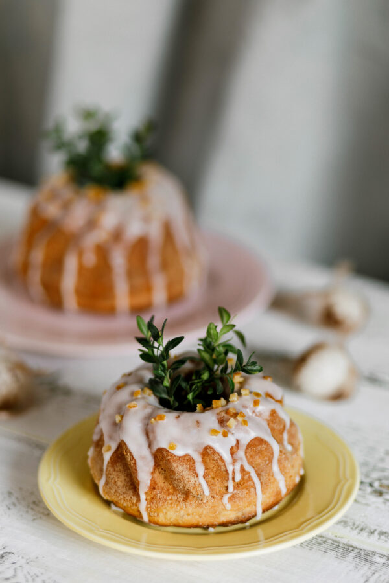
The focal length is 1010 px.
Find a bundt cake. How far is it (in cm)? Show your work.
Position in the image: (195, 443)
Edge pixels: (94, 443), (300, 443)
Size in pixels = 300 - 94 = 206 px
Actual size ~ 13.5 cm
Distance = focal length * actual size / size in pixels = 1010 * 13.5 / 206 = 66.2 cm
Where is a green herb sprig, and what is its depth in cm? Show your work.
Position in the image: (203, 368)
Edge pixels: (143, 360), (261, 366)
Size in pixels = sqrt((261 - 143)**2 + (366 - 360)**2) = 118 px
Actual size ~ 8.0 cm
Distance = focal length * actual size / size in pixels = 1010 * 8.0 / 118 = 68.5 cm
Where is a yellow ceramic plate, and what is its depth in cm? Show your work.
Position in the image: (201, 545)
Edge pixels: (46, 503), (354, 495)
Size in pixels = sqrt((354 - 46)**2 + (503 - 495)**2) = 308 px
Actual size ~ 20.3 cm
Distance = focal length * actual size / size in pixels = 1010 * 20.3 / 308 = 66.6 cm
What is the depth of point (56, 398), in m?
0.857
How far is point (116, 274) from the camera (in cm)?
100.5
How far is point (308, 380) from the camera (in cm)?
87.9
